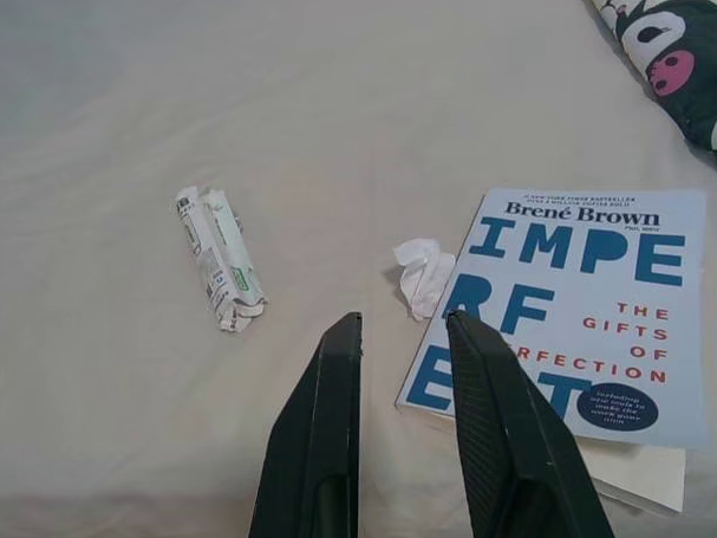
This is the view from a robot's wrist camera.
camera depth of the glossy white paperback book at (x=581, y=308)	27.8 centimeters
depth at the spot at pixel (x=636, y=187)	36.1 centimeters
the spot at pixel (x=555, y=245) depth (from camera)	31.6 centimeters
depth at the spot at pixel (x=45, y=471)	28.8 centimeters
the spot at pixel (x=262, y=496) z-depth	6.5 centimeters
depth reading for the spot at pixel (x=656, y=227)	30.1 centimeters
